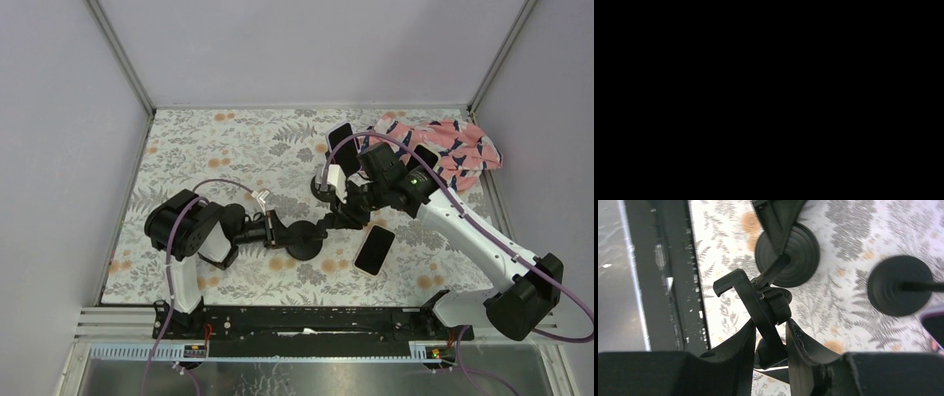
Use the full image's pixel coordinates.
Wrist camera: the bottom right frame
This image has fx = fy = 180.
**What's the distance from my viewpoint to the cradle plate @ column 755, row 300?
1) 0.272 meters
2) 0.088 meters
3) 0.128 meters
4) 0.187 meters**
3) 0.128 meters

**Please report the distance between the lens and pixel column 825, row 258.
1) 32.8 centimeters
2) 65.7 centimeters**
1) 32.8 centimeters

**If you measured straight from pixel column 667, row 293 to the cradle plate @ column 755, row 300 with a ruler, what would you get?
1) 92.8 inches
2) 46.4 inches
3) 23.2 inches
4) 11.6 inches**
4) 11.6 inches

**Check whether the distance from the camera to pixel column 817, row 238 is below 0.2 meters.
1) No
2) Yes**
1) No

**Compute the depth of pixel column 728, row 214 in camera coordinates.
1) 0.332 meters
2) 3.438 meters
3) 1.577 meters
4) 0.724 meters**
1) 0.332 meters

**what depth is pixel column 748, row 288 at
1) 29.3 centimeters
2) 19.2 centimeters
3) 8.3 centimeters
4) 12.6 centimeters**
4) 12.6 centimeters

